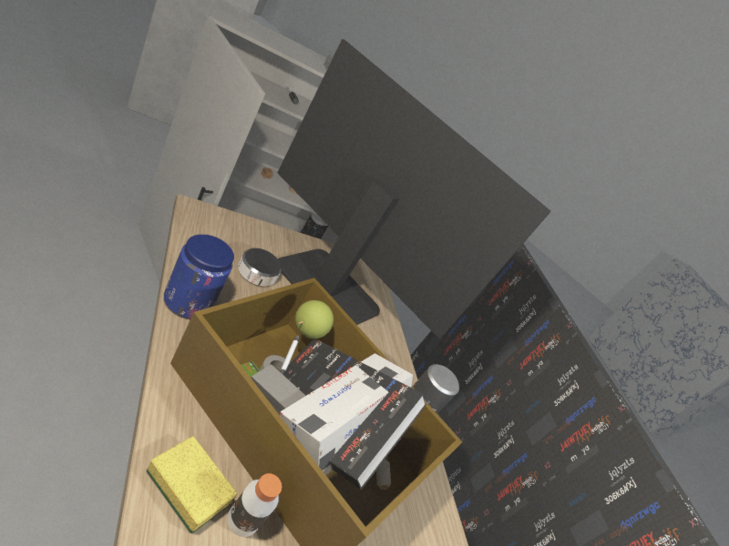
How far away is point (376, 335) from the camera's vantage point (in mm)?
1115

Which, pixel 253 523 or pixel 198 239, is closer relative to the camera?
pixel 253 523

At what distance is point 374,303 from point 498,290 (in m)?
0.400

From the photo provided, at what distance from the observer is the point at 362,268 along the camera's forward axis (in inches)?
50.46

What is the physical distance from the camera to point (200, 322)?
0.738 m

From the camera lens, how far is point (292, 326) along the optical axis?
992 mm

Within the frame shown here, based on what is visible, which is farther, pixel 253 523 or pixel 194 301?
pixel 194 301

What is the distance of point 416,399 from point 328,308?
224 millimetres

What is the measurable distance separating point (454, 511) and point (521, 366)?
1.566ft

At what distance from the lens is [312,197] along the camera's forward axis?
3.682 ft

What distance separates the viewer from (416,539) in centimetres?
79.3

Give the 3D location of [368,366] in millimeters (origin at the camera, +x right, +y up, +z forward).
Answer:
(6, -144, 797)

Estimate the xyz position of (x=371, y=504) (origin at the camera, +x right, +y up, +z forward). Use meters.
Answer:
(0.010, -0.356, 0.795)

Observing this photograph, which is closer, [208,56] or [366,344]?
[366,344]

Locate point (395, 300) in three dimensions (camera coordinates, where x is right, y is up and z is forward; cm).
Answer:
(14.8, -13.1, 243.1)

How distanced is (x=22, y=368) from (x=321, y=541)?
106.5cm

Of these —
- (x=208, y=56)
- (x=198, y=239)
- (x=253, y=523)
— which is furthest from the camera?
(x=208, y=56)

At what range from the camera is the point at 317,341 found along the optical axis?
862mm

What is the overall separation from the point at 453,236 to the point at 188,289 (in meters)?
0.470

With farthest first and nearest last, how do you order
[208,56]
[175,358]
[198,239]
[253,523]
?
[208,56], [198,239], [175,358], [253,523]

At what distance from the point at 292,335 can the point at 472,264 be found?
1.186 feet

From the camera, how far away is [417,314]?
3.348ft

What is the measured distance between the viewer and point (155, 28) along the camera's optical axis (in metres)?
2.287
